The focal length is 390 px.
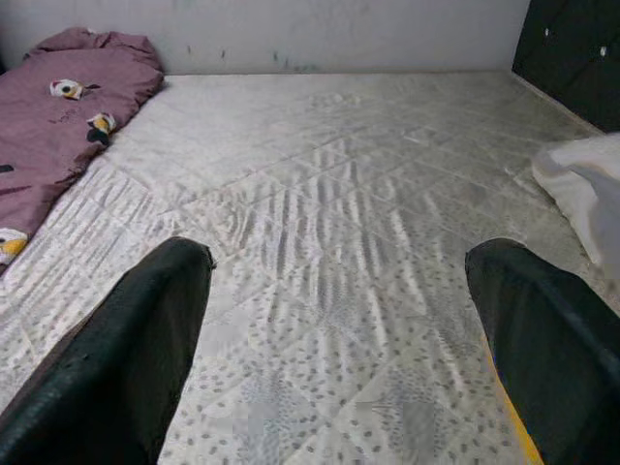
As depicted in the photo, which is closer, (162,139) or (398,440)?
(398,440)

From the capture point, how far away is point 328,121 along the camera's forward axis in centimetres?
108.2

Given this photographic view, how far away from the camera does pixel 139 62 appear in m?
1.295

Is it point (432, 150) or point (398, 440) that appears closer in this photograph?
point (398, 440)

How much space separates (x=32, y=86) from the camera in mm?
1188

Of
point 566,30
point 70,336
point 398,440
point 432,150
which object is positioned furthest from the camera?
point 566,30

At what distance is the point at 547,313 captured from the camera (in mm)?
72

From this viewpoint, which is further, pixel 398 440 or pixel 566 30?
pixel 566 30

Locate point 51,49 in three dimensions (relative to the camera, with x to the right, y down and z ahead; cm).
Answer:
(-88.0, -61.0, 135.8)

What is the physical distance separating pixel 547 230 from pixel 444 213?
0.177 metres

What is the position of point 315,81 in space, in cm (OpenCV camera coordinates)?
(2.1, -50.2, 135.8)

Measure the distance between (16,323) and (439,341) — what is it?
1.847 ft

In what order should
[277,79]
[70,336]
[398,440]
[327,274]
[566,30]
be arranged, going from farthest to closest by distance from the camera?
[277,79], [566,30], [327,274], [398,440], [70,336]

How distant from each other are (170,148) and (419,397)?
79.1 centimetres

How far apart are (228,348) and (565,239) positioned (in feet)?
1.900

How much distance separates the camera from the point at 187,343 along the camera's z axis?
0.086m

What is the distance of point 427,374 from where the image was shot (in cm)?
46.3

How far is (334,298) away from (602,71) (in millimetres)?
957

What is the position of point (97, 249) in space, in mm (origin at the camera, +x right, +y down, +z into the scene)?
(-352, 35, 659)

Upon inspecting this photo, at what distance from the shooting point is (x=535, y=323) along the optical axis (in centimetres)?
7.6

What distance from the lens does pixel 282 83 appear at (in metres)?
1.344

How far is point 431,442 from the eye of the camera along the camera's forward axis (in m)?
0.402

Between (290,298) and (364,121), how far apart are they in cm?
67.3
